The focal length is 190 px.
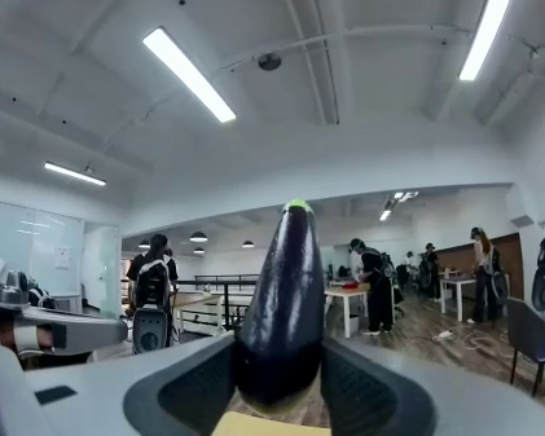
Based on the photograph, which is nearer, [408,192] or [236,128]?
[408,192]

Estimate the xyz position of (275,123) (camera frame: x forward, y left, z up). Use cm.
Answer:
(331.0, -3.7, 166.6)

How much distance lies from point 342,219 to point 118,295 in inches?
260.83

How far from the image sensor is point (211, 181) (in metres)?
3.61

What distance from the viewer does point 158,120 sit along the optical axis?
10.071 ft

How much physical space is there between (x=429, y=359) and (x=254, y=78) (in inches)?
162.92

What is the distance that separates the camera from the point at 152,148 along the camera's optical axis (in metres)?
3.76

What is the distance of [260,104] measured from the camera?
2886 mm

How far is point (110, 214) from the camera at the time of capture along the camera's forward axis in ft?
13.60

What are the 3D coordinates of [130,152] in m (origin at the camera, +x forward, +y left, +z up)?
(3.759, 3.131, 1.528)

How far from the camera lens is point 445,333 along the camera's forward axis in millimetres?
1984

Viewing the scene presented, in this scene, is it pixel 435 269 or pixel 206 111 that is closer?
pixel 206 111

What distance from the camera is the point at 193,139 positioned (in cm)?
365.2

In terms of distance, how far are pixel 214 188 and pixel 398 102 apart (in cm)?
341.8

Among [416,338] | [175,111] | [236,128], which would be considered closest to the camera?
[416,338]

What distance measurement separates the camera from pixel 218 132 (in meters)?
3.53

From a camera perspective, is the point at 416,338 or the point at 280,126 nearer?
the point at 416,338

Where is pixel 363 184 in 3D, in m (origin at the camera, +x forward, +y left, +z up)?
(2.646, -1.293, 0.505)

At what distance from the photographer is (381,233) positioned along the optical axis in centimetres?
537.9

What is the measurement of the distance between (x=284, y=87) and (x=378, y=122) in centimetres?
157.2

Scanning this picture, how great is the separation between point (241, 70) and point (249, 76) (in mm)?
141

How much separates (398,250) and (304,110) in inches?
183.09

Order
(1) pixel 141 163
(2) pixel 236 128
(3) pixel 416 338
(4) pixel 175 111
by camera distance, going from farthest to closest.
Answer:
(1) pixel 141 163 → (2) pixel 236 128 → (4) pixel 175 111 → (3) pixel 416 338
